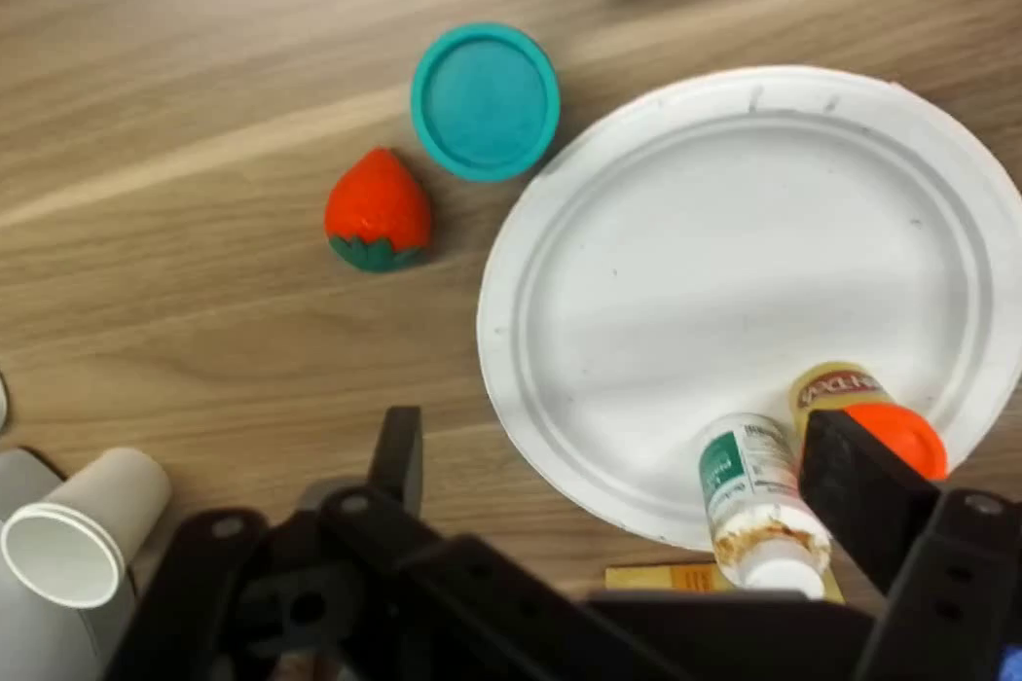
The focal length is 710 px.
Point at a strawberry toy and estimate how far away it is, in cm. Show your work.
Pixel: (380, 208)
Edges: (344, 173), (412, 264)
Size in the image = √((412 − 344)² + (264 − 173)²) = 114 px
Physical size ≈ 4.5 cm
Depth = focal length × physical size / size in the image = 710 × 4.5 / 114 = 28.0 cm
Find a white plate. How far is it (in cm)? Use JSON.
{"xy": [730, 223], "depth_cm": 29.3}
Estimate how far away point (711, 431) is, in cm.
33.5
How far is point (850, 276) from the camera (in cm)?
29.5
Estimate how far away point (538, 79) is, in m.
0.233
